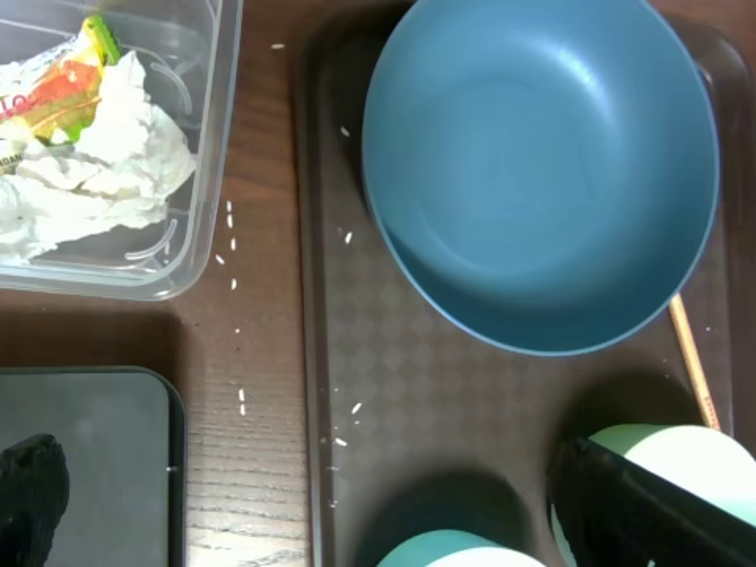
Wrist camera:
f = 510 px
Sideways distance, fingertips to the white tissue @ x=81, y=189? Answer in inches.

3.9 left

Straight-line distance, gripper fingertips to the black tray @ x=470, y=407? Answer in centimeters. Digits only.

22.6

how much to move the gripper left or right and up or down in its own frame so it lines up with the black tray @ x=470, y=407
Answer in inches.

3.7 right; 4.8 down

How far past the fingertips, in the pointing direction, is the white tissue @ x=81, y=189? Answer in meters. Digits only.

0.146

